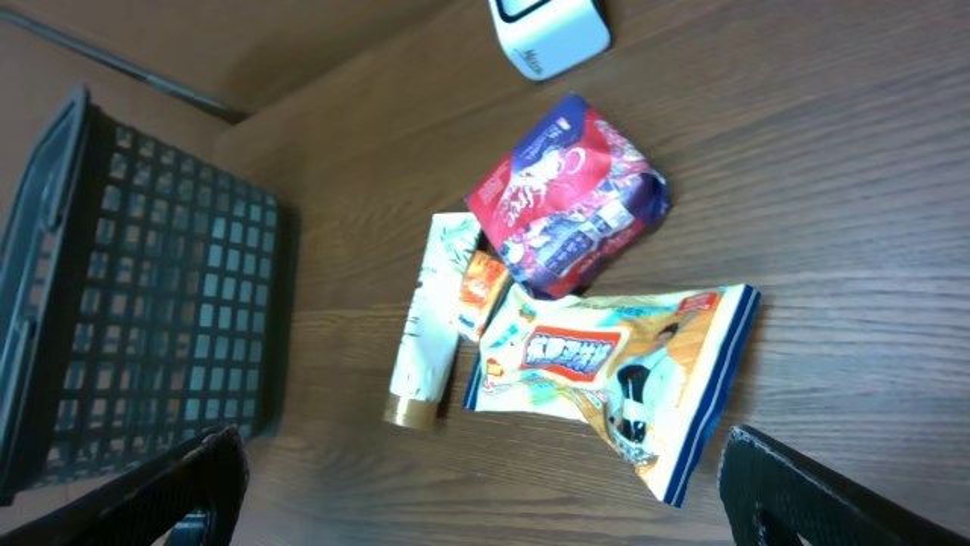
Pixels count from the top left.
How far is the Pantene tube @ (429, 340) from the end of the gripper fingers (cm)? Roughly 36.4 cm.
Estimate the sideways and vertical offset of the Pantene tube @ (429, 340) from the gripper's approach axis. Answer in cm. It's 4.9 cm left and 17.6 cm down in the gripper's frame.
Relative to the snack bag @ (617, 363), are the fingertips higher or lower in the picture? The fingertips are lower in the picture.
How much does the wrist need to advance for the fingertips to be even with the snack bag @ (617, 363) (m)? 0.185 m forward.
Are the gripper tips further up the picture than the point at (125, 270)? No.
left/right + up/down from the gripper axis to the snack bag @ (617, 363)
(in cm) In the end effector's frame, pointing the fingers straight at the snack bag @ (617, 363) calls for a shift of 8.5 cm right and 11.0 cm down.
